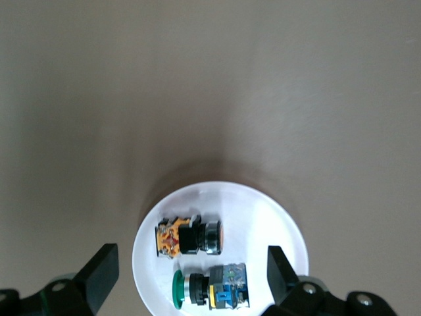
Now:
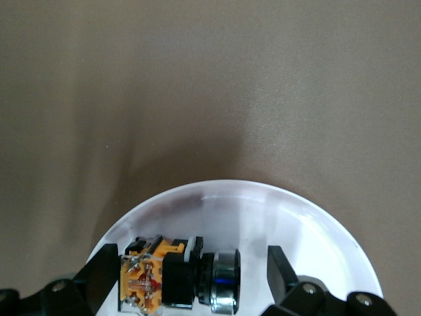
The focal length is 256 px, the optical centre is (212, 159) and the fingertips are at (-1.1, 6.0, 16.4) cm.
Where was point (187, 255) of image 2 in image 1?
[191, 223]
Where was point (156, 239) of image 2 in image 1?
[175, 218]
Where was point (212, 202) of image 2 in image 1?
[205, 194]
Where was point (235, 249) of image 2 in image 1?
[218, 220]
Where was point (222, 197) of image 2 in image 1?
[210, 191]
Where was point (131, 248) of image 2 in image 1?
[161, 223]
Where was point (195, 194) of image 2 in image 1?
[195, 190]
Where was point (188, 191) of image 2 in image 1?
[191, 189]
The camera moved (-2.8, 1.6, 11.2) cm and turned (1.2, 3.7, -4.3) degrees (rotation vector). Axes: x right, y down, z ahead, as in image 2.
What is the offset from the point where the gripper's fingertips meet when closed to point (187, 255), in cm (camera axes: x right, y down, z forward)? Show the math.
In image 1: (191, 223)
Lens distortion: small
Corrected for the turn = (191, 223) rotated by (-1.2, -3.7, 4.3) degrees = (169, 227)
Disparity in y = 227 − 255 = -28 px
Pixels from centre = 227 − 159 = 68 px
Depth = (focal length × move down − pixels from centre × move ahead) / disparity = (256 × 1.6 − 68 × 11.2) / (-28) = (409.6 − 761.6) / (-28) = -352 / (-28) = 12.6 cm
Right of the camera = (x − centre x) × depth / focal length = (187 − 212) × 12.6 / 256 = -1.2 cm
Down from the camera = (y − centre y) × depth / focal length = (255 − 159) × 12.6 / 256 = 4.7 cm
Offset = (right, down, depth) − fingertips = (-1.2, 4.7, 12.6) − (-1.1, 6.0, 16.4) = (-0.1, -1.3, -3.8) cm
Between the fingers? maybe
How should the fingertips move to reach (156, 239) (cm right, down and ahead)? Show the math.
In image 1: (175, 218)
Lens distortion: small
Corrected for the turn = (175, 218) rotated by (-1.2, -3.7, 4.3) degrees = (153, 221)
Disparity in y = 221 − 239 = -18 px
Pixels from centre = 221 − 159 = 62 px
Depth = (focal length × move down − pixels from centre × move ahead) / disparity = (256 × 1.6 − 62 × 11.2) / (-18) = (409.6 − 694.4) / (-18) = -284.8 / (-18) = 15.8 cm
Right of the camera = (x − centre x) × depth / focal length = (156 − 212) × 15.8 / 256 = -3.5 cm
Down from the camera = (y − centre y) × depth / focal length = (239 − 159) × 15.8 / 256 = 4.9 cm
Offset = (right, down, depth) − fingertips = (-3.5, 4.9, 15.8) − (-1.1, 6.0, 16.4) = (-2.4, -1.1, -0.6) cm
Between the fingers? maybe
